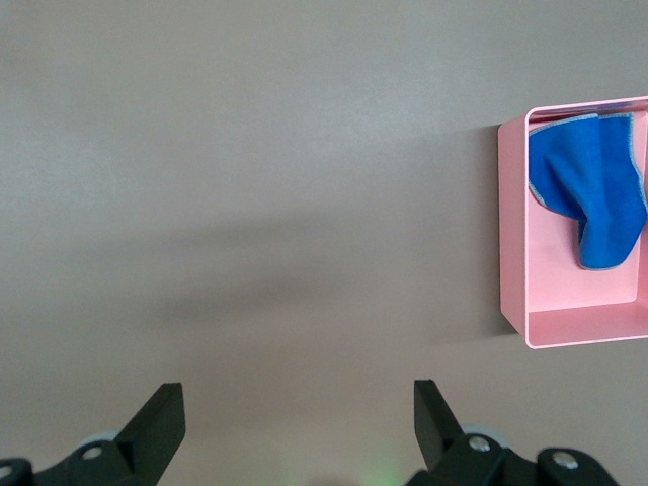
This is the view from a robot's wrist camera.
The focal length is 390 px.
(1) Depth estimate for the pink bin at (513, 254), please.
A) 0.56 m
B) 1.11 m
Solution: A
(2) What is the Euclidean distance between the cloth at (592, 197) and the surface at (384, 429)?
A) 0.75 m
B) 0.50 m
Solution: B
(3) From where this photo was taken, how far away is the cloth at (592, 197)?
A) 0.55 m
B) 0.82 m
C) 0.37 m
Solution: A
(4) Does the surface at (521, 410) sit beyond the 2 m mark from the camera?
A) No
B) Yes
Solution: A
